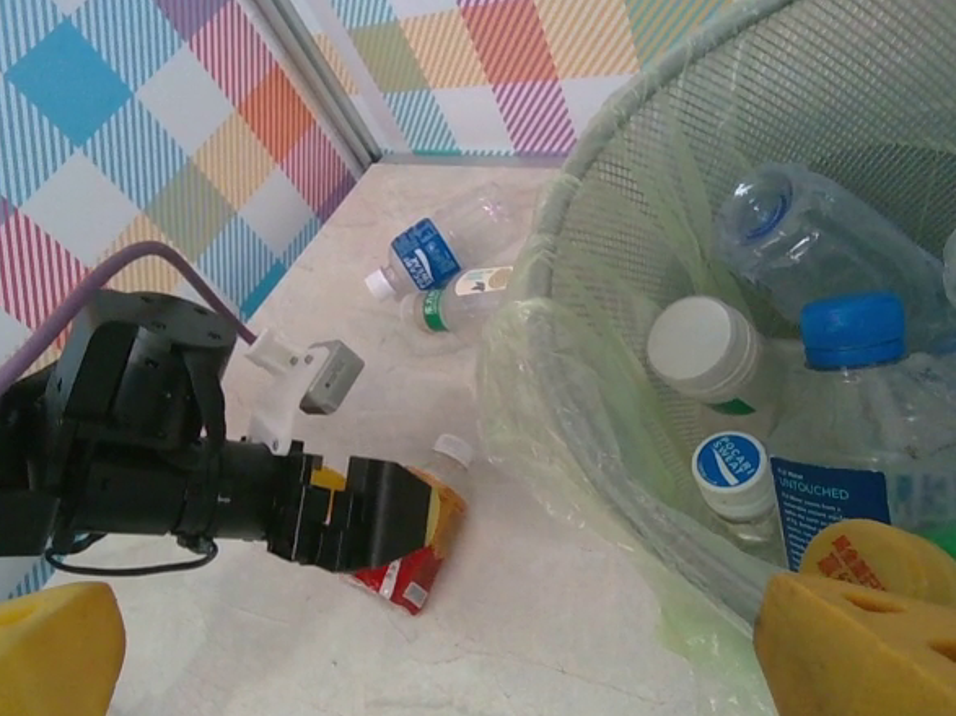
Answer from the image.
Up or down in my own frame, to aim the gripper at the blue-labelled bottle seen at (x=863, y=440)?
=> Down
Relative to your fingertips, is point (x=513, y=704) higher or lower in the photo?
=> Lower
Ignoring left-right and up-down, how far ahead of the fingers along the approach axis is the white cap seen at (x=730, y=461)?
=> Roughly 153 mm
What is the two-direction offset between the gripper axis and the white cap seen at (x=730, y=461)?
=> 123 mm right / 76 mm down
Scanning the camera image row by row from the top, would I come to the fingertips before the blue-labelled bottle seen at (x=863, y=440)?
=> No
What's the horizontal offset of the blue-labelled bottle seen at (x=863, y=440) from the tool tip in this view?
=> 152 mm right
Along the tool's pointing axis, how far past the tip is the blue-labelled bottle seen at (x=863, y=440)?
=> Roughly 123 mm
